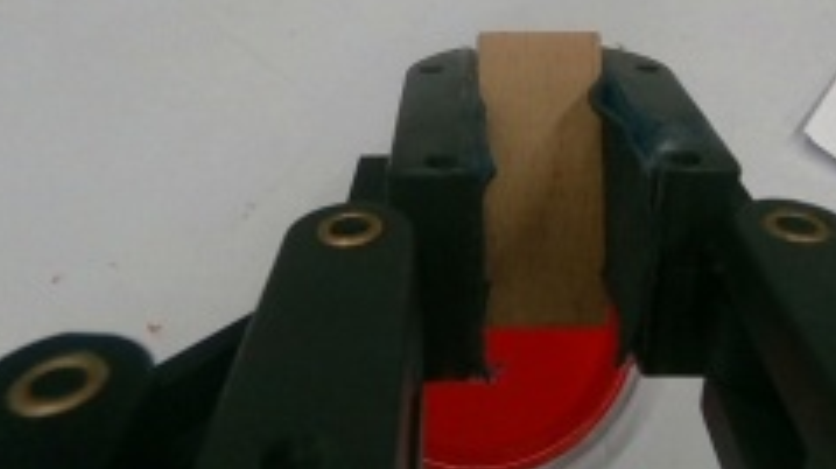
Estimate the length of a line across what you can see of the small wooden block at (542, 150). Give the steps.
Actual size ≈ 3.8 cm
Opposite edges: (539, 31), (547, 322)
Apparent size = √((547 − 539)² + (322 − 31)²) = 291 px
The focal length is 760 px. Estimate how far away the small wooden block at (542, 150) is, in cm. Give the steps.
Distance from the camera = focal length × actual size / apparent size = 760 × 3.8 / 291 = 9.9 cm
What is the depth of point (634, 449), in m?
0.178
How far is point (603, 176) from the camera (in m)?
0.098
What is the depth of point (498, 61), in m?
0.099
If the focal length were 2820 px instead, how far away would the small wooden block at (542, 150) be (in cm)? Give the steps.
Distance from the camera = focal length × actual size / apparent size = 2820 × 3.8 / 291 = 36.8 cm
